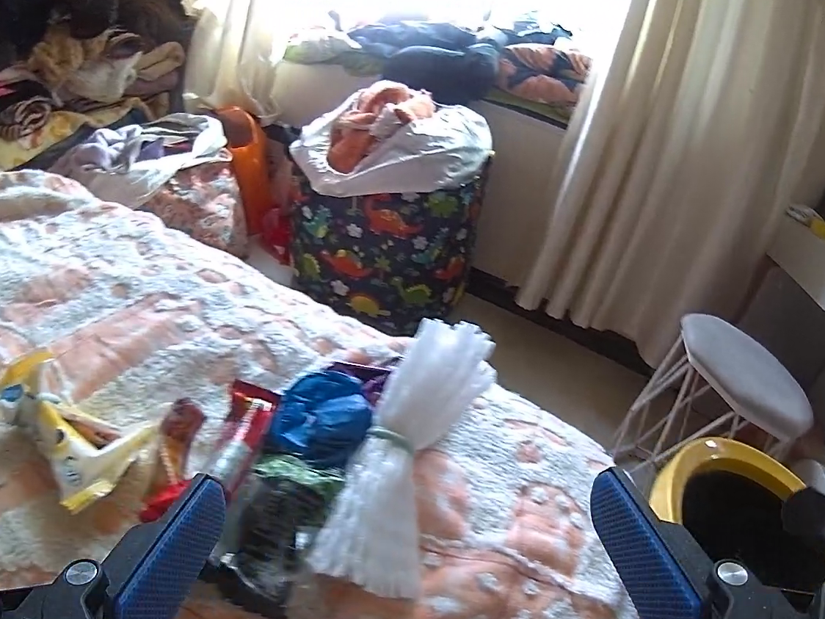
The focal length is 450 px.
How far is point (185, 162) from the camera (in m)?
1.053
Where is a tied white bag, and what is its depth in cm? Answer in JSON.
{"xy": [367, 543], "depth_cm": 17.2}
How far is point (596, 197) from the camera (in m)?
1.077
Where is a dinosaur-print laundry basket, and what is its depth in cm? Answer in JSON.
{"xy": [387, 261], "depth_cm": 109.8}
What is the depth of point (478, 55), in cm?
109.8
